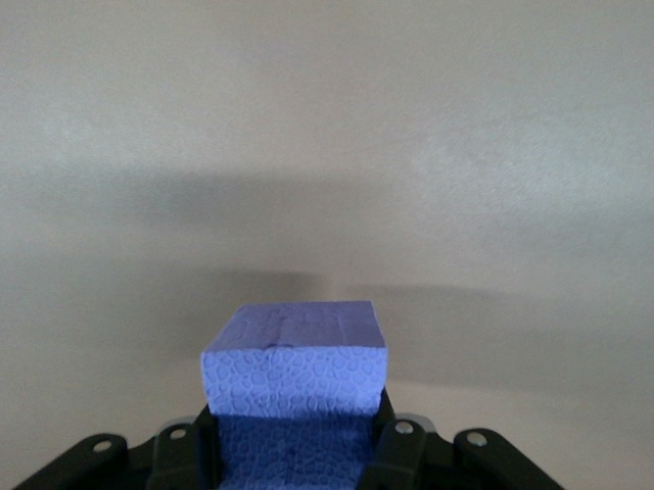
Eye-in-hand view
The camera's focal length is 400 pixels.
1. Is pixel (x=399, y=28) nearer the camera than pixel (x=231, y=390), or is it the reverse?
pixel (x=231, y=390)
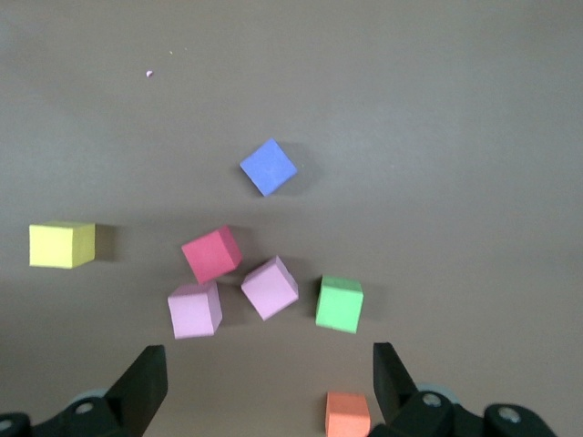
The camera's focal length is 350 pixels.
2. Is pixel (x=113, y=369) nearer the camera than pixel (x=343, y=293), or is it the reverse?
pixel (x=343, y=293)
